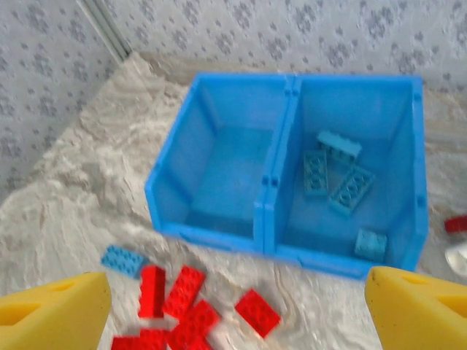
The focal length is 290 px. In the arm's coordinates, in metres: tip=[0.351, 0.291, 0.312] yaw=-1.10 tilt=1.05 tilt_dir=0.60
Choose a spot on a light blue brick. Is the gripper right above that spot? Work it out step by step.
Light blue brick: pixel (119, 259)
Where the gripper would land: (294, 342)
Offset right in the image ≈ -0.235 m
Offset up in the image ≈ 0.112 m
Image right, in the arm's axes = (cos(yaw), sin(yaw)) = (cos(-1.10), sin(-1.10)) = (0.454, -0.891)
Image up, in the arm's axes = (-sin(yaw), cos(yaw)) = (0.891, 0.454)
Move = offset right × image right + offset up × image up = -0.235 × (0.454, -0.891) + 0.112 × (0.891, 0.454) = (-0.007, 0.260) m
New position = tip + move = (0.351, 0.291) + (-0.007, 0.260) = (0.344, 0.551) m
Distance to move = √((-0.007)² + 0.260²) = 0.260 m
Lined up (within 0.02 m)? 0.260 ≥ 0.02, so no
